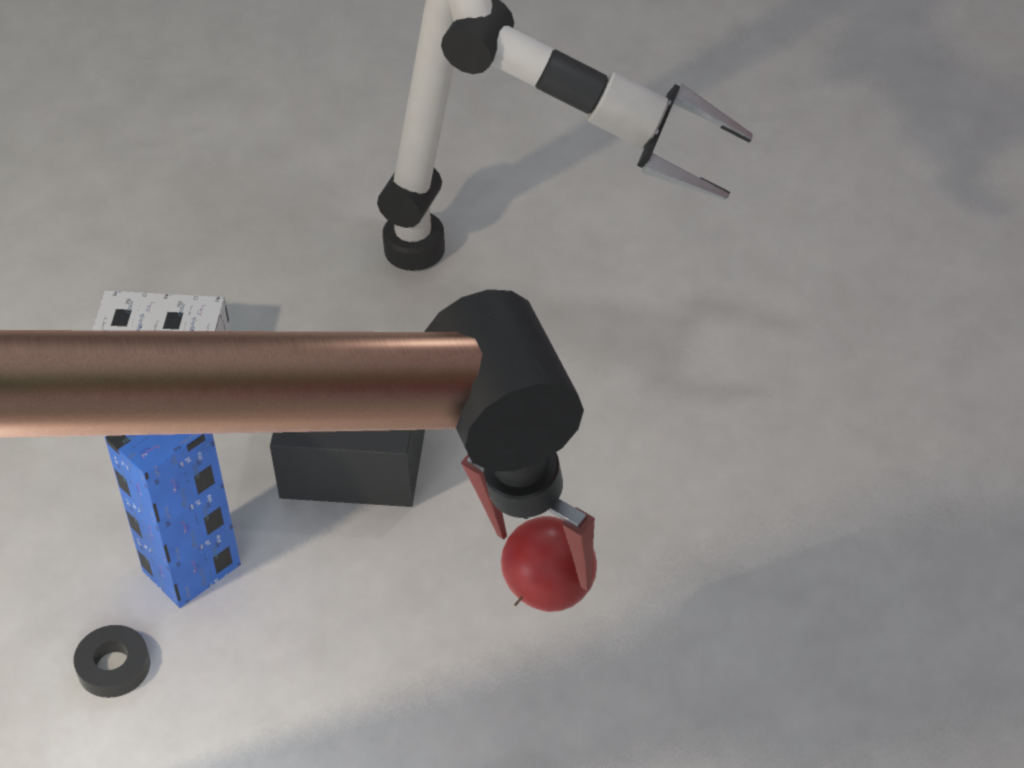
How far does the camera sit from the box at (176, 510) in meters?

Estimated at 1.80 m.

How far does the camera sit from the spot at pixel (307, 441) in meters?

Estimated at 1.92 m.

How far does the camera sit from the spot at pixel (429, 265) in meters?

Estimated at 2.18 m.

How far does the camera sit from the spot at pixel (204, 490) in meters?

Estimated at 1.82 m.

